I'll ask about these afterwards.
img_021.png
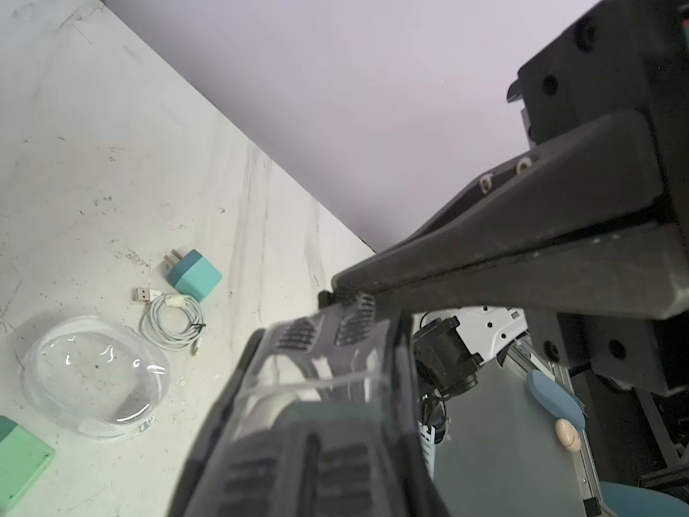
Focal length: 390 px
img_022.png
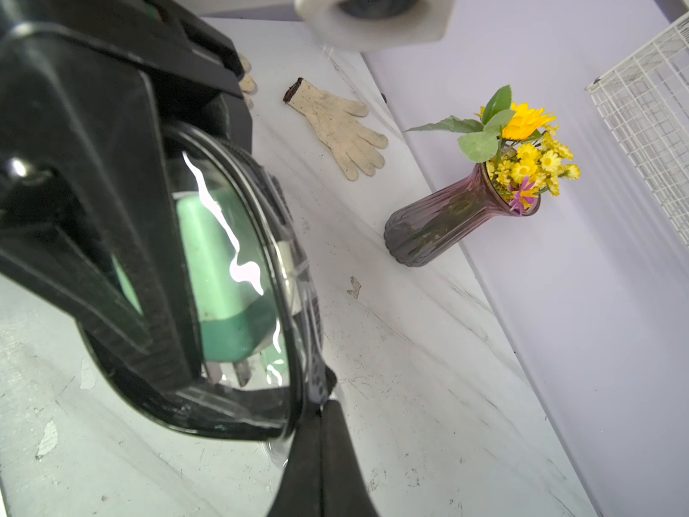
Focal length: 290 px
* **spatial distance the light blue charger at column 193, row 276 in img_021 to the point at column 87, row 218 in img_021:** 122 millimeters
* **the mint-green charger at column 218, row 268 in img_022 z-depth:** 77 millimeters
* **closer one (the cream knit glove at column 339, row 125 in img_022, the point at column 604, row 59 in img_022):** the point at column 604, row 59 in img_022
